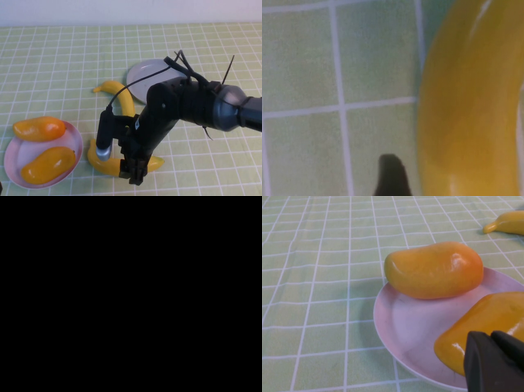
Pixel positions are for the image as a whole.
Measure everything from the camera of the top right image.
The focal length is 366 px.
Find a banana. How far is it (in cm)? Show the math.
Position in the image: (473, 118)
Endpoints: (419, 104), (517, 107)
Size in the image = √((517 - 419)² + (107 - 104)²) = 98 px
Actual size ≈ 4.2 cm
Depth = focal length · actual size / size in the image = 366 · 4.2 / 98 = 15.7 cm
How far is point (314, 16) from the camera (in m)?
0.19
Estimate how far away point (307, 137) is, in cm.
18.9
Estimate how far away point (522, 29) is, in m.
0.15
